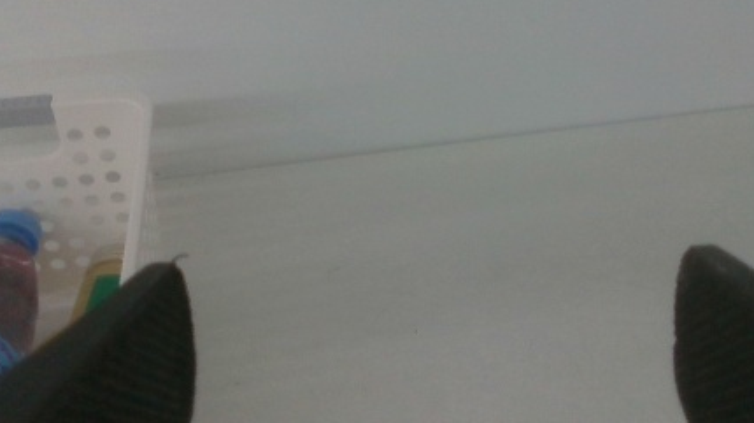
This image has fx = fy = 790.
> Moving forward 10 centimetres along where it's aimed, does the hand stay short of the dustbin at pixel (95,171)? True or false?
True.
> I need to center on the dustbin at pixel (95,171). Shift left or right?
Left.
